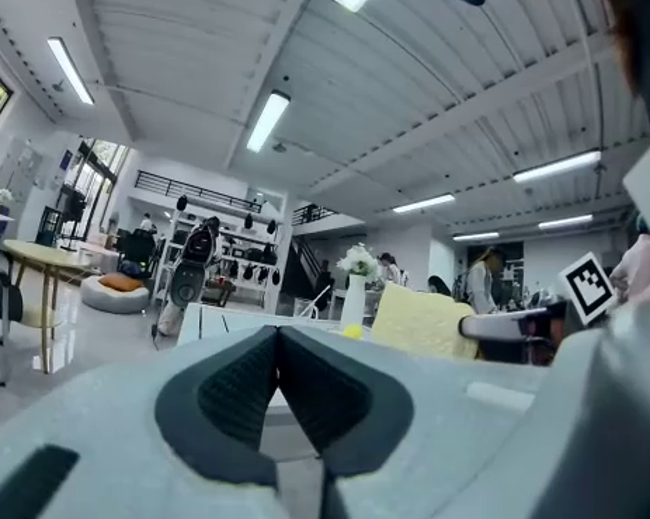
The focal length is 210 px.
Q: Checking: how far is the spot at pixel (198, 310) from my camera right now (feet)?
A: 2.1
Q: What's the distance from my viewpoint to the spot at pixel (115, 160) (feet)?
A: 10.6
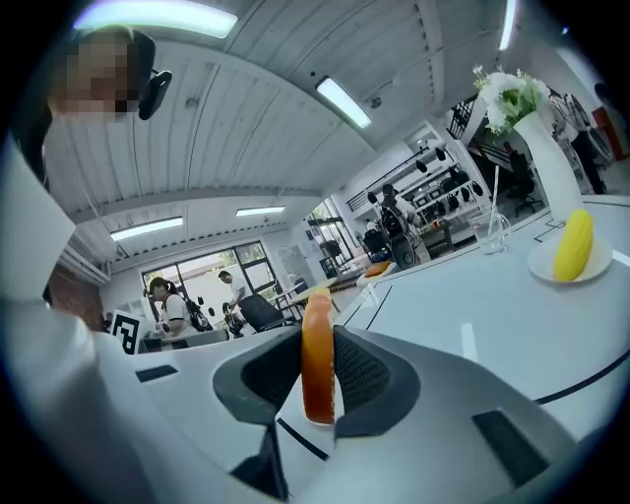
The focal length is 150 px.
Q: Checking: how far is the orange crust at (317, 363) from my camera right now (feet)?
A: 0.3
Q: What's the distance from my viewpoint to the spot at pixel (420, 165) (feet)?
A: 7.1
